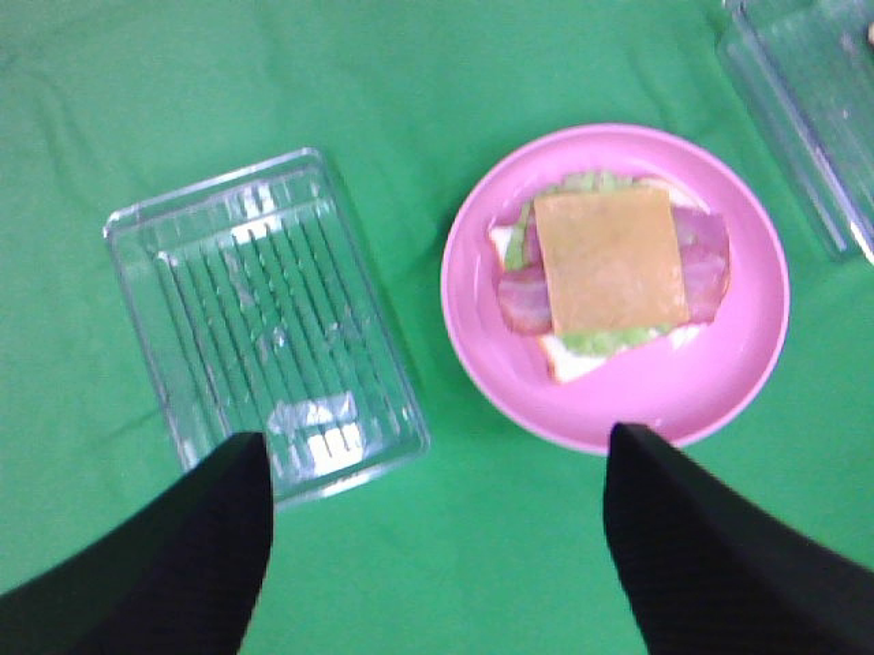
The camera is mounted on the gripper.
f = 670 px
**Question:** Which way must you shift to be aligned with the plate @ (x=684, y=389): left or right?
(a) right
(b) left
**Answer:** a

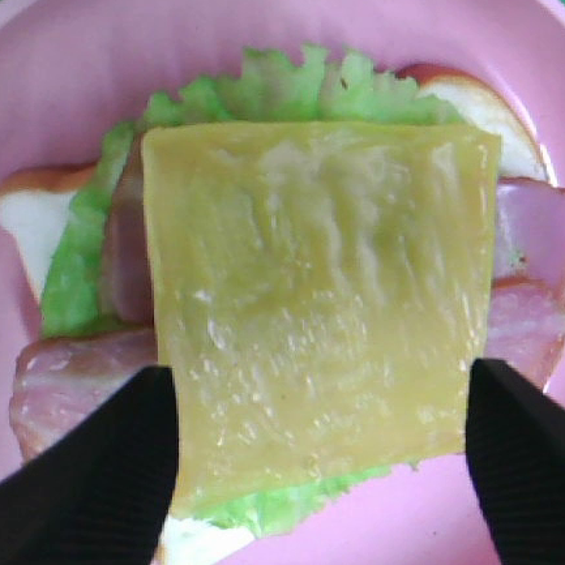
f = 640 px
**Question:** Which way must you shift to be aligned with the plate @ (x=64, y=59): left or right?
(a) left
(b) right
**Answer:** a

